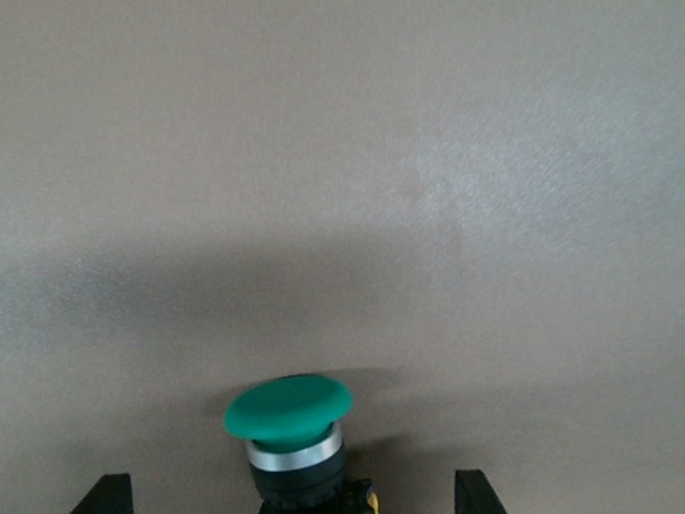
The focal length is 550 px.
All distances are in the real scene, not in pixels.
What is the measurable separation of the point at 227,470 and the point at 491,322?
0.104 meters

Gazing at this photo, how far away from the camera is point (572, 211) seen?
0.590ft

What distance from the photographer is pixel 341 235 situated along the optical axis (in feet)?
0.595

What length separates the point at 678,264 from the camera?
0.180 metres

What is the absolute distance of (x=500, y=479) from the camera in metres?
0.184

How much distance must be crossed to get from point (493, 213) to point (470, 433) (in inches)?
2.93

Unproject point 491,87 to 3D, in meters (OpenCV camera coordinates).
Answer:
(0.048, -0.054, 0.179)

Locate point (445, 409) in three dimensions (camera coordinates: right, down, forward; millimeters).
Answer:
(34, 52, 183)

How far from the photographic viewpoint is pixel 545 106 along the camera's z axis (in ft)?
0.586

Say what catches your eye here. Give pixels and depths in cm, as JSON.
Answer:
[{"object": "button", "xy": [288, 417], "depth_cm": 16.2}]

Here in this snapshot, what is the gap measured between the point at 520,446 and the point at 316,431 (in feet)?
0.237

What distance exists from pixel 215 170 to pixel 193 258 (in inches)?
1.18

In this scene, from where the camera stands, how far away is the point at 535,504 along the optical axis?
184 mm

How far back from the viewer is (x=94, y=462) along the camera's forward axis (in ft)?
0.608

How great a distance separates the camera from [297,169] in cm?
18.1
